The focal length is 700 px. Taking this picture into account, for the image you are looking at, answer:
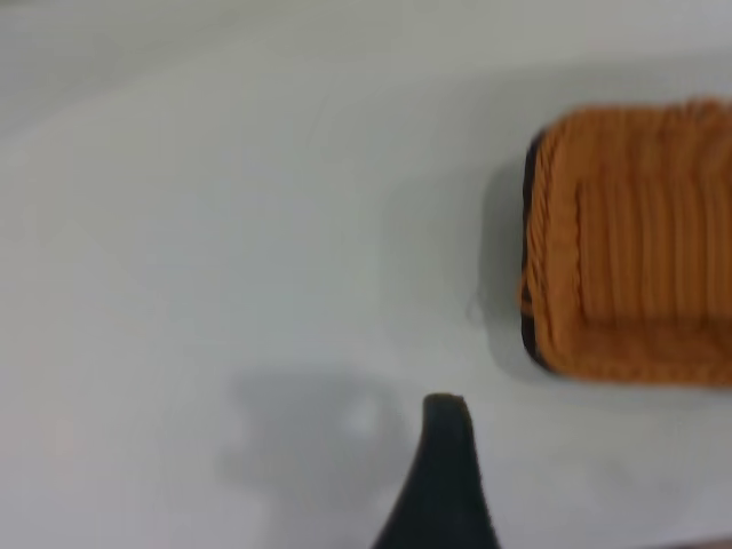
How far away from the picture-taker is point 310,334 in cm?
60.1

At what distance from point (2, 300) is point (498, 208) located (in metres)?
0.43

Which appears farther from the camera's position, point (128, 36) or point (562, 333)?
point (128, 36)

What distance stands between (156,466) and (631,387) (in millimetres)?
404

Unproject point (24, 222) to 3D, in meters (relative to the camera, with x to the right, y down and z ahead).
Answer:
(-0.302, -0.052, 0.612)

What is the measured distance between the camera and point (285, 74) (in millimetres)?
642

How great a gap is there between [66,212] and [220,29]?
0.22m

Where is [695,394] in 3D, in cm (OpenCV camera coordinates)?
(27.4, 9.5, 60.1)

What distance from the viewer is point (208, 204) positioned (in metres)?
0.62

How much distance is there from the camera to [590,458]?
59.0 centimetres

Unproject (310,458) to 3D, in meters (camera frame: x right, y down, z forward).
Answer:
(-0.053, 0.146, 0.584)

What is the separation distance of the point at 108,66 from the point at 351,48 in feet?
0.72

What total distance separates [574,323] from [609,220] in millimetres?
99

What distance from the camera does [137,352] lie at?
59.5cm

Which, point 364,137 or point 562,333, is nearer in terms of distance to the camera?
point 562,333

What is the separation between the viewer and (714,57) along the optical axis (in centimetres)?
65.3

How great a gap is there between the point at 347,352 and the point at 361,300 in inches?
1.87

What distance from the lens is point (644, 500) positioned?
23.04 inches

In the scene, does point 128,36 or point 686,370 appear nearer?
point 686,370

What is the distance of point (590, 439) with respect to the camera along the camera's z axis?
59.2cm

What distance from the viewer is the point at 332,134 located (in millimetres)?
633
